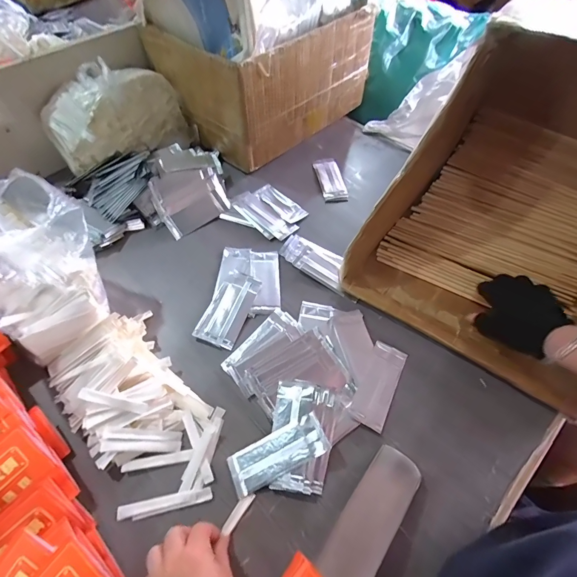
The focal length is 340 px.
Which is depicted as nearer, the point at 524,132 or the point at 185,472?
the point at 185,472

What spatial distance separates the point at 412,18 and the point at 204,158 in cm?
70.9

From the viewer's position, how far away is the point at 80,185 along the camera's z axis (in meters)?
0.690

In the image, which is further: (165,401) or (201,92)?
(201,92)

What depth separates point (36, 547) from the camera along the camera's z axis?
0.333 m

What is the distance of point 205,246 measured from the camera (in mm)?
631

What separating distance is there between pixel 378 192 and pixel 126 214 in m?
0.545

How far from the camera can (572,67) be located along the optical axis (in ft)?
1.680

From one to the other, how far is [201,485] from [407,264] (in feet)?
1.450

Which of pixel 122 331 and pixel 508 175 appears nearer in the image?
pixel 122 331

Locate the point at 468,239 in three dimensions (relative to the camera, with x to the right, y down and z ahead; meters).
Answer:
(0.316, -0.086, 0.595)

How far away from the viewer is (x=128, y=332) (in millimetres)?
485

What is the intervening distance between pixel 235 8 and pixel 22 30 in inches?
34.68

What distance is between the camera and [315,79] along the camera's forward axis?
27.42 inches

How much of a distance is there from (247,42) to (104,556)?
70.3 cm

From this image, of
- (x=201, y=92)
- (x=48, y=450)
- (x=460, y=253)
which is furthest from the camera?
(x=201, y=92)

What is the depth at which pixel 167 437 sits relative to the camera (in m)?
0.431

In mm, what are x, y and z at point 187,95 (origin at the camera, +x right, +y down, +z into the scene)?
(-205, -389, 685)

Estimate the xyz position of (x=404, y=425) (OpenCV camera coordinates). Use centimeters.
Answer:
(15.3, 18.1, 44.8)

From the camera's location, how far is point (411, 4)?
0.917m

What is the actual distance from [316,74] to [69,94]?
0.477 metres

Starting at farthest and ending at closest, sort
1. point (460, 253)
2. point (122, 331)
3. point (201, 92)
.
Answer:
point (201, 92)
point (460, 253)
point (122, 331)

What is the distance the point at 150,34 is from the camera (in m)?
0.671
